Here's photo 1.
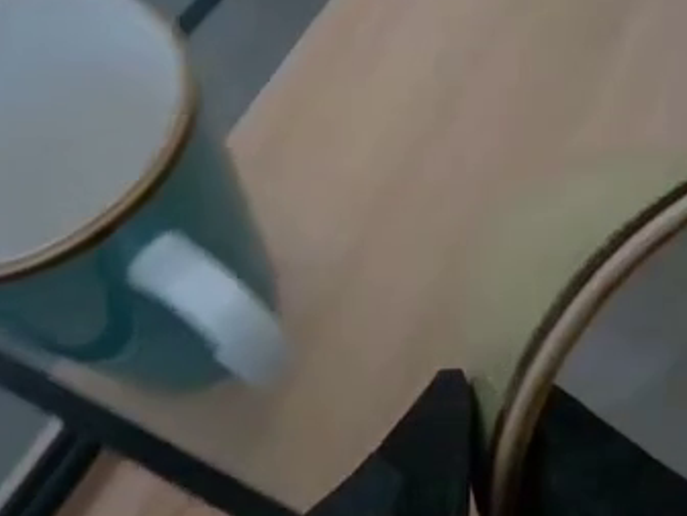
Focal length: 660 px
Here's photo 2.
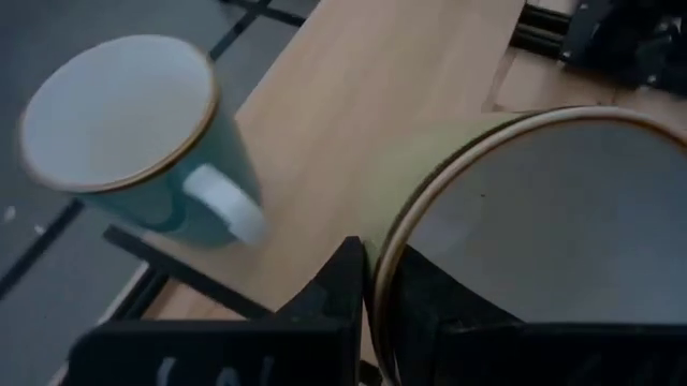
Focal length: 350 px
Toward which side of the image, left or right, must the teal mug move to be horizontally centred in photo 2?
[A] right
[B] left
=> [A]
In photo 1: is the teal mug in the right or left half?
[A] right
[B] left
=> [B]
